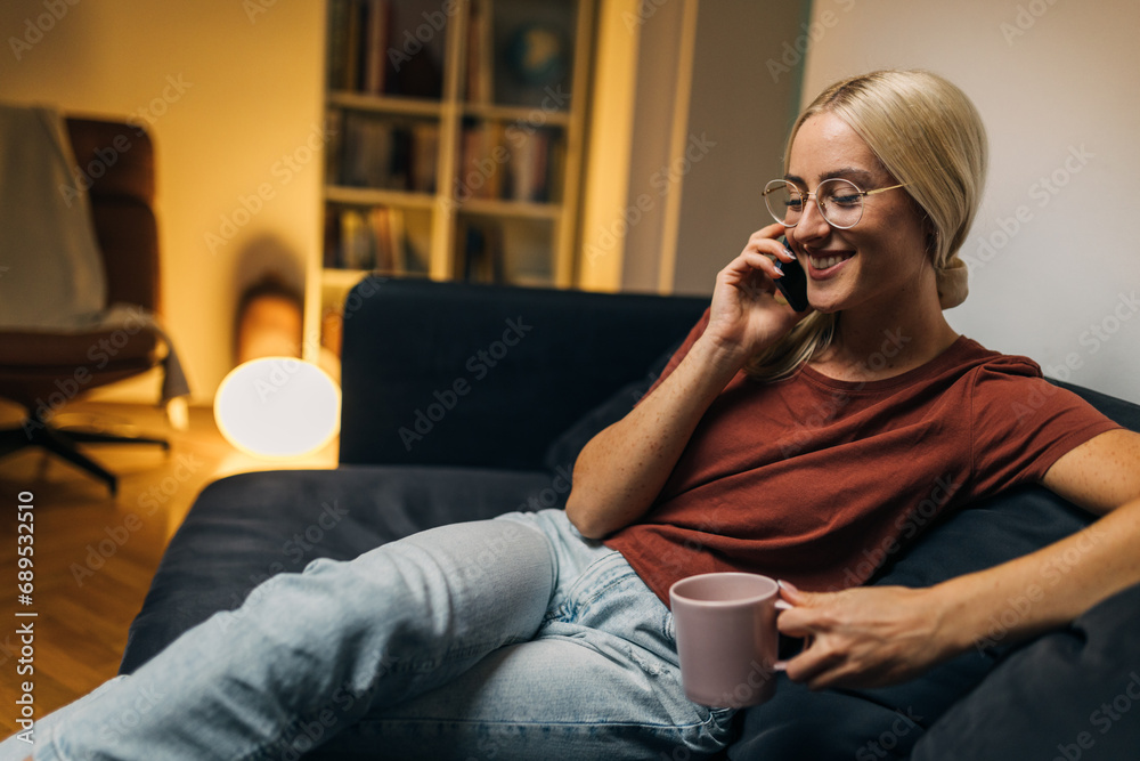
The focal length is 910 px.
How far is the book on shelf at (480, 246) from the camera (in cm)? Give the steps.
Opposite edges: (480, 219), (480, 282)
Physical size ≈ 24.8 cm
Apparent size = 282 − 219 = 63 px
Distance from the camera = focal length × physical size ÷ apparent size = 910 × 24.8 ÷ 63 = 358.2 cm
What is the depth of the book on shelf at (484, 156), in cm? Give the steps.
Opposite edges: (484, 121), (480, 198)
Physical size ≈ 29.3 cm
Apparent size = √((484 − 480)² + (198 − 121)²) = 77 px
Distance from the camera = focal length × physical size ÷ apparent size = 910 × 29.3 ÷ 77 = 346.3 cm
